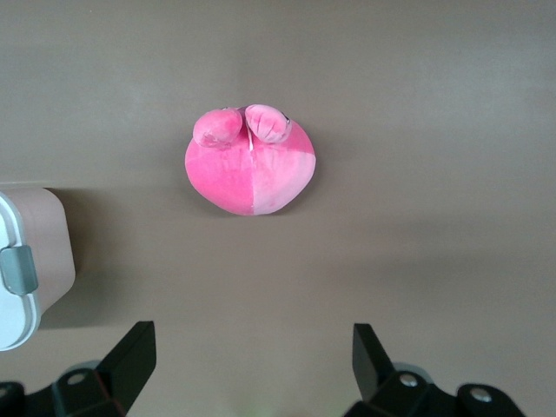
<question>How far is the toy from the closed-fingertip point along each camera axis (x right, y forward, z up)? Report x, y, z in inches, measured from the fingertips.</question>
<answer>[-0.9, 10.1, 4.3]</answer>
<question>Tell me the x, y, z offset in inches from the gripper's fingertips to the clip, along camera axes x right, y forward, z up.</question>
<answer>[-12.9, 10.4, -0.7]</answer>
